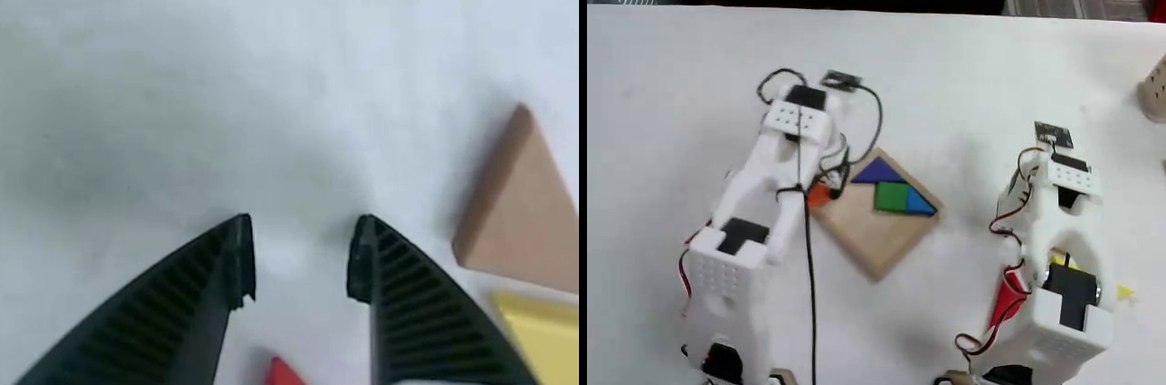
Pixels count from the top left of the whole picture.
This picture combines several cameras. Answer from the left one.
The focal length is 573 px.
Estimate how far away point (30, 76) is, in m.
0.112
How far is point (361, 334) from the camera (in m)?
0.135
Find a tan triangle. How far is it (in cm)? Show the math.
Position in the image: (529, 208)
Edges: (453, 254), (572, 201)
Span in the image = √((572 − 453)² + (254 − 201)²) = 130 px
True span ≈ 2.5 cm
Distance = focal length × true span ÷ span in the image = 573 × 2.5 ÷ 130 = 11.0 cm
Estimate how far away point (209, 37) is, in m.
0.106
